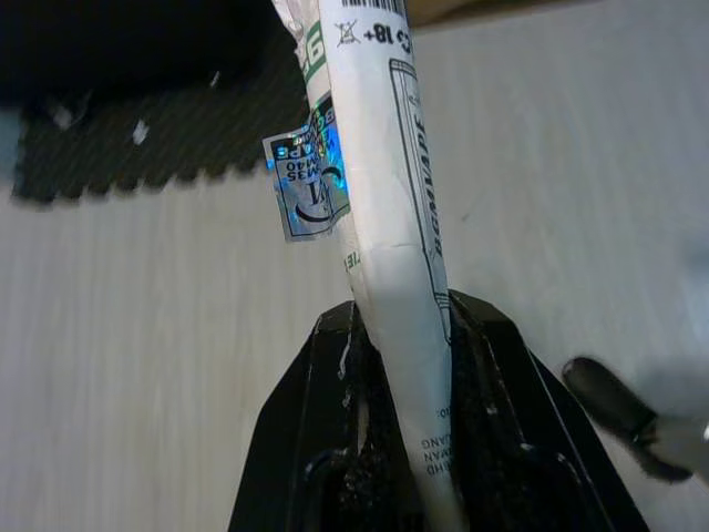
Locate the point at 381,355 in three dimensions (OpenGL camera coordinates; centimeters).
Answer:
(0.4, -1.3, -6.9)

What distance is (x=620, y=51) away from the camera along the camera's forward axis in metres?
0.785

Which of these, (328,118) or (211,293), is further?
(211,293)

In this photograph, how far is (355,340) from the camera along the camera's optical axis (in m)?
0.073

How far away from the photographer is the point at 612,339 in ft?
2.113

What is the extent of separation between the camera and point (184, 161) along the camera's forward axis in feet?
2.531

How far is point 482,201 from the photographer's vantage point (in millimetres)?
699

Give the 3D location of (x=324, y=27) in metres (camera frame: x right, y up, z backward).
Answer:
(-0.005, 0.035, -0.066)

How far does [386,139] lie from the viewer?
0.068 m

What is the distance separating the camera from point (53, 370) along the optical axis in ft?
2.358

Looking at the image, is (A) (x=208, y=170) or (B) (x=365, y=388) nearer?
(B) (x=365, y=388)

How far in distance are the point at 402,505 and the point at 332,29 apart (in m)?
0.071

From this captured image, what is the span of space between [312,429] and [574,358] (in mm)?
674

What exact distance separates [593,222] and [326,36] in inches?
27.90

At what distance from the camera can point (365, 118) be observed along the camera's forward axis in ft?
0.222

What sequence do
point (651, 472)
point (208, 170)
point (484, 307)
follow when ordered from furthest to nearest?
point (208, 170) → point (651, 472) → point (484, 307)

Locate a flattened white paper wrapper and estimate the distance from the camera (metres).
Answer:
[378, 133], 0.068 metres

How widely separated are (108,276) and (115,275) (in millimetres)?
14
